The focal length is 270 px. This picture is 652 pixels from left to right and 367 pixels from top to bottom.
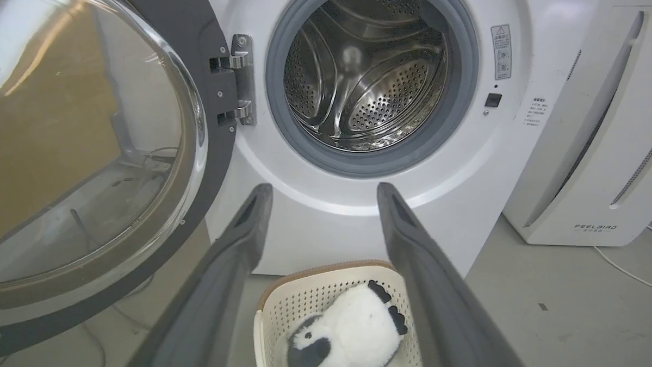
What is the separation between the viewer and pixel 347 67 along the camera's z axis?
761 millimetres

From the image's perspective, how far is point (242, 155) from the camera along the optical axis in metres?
0.477

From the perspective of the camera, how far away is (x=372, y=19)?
2.184ft

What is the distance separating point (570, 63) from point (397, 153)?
0.298 meters

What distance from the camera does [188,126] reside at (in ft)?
1.058

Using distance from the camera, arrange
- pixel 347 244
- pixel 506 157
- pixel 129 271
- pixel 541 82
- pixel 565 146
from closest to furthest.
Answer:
pixel 129 271 → pixel 541 82 → pixel 506 157 → pixel 347 244 → pixel 565 146

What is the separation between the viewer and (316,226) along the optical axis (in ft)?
1.841

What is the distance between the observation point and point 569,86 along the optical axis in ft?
2.191

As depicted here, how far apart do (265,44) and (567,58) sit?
0.460 metres

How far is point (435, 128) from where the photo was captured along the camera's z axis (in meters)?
0.470

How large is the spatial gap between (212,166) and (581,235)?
106.4cm

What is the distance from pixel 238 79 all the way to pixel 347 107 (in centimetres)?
45.9

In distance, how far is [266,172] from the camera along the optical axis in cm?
50.6

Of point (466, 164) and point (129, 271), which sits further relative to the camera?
point (466, 164)

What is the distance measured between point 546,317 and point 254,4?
0.907 m

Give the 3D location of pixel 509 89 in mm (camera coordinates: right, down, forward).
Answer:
(300, -154, 419)

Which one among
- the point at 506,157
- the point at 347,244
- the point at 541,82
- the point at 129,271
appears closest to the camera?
the point at 129,271

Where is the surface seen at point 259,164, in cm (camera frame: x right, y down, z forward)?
(-12.5, -3.5, 49.8)

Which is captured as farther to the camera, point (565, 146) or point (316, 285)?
point (565, 146)

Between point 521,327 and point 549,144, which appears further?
point 549,144

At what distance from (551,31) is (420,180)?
0.997 ft

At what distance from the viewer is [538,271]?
750mm

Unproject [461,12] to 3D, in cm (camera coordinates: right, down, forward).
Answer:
(19.4, -24.6, 36.3)
